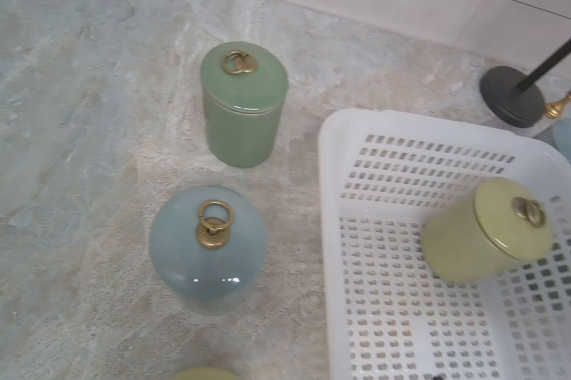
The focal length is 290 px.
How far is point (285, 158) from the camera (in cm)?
33.9
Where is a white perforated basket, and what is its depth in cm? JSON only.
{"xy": [532, 337], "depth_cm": 29.0}
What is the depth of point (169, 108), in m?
0.330
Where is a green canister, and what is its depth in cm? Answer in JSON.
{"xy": [242, 73], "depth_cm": 25.2}
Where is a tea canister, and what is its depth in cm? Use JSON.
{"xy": [492, 232], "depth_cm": 24.2}
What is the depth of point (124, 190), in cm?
28.5
